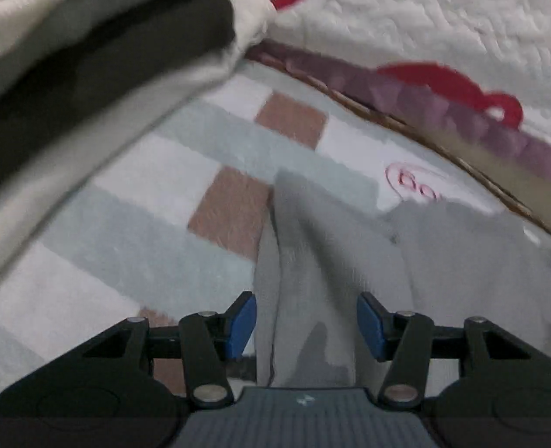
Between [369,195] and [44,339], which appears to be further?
[369,195]

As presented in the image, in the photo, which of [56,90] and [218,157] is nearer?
[56,90]

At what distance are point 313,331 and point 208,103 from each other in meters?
0.231

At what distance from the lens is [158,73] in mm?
236

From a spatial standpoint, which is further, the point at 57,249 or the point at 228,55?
the point at 228,55

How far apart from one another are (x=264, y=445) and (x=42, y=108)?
0.693 ft

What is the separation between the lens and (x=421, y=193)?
0.326 metres

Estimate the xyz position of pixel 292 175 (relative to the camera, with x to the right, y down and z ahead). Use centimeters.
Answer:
(1.4, -4.1, 27.4)

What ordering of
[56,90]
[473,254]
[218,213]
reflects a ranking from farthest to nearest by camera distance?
[473,254], [218,213], [56,90]

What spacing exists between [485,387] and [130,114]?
0.895 ft

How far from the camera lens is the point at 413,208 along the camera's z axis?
1.000ft

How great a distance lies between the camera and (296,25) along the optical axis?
323 millimetres

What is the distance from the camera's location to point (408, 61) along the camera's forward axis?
0.310m

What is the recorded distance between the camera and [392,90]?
13.67 inches

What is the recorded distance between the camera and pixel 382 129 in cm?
36.4

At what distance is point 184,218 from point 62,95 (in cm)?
12.7

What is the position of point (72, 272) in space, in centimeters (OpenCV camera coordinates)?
(-14.1, 3.3, 19.2)

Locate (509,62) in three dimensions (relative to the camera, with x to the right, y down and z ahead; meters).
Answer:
(0.250, -0.179, 0.254)

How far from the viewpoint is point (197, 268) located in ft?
0.727

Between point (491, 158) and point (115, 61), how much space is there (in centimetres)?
43.7

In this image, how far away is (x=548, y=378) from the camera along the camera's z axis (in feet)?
0.153

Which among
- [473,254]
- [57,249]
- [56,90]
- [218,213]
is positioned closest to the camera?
[56,90]

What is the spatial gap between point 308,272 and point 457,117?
27.6cm
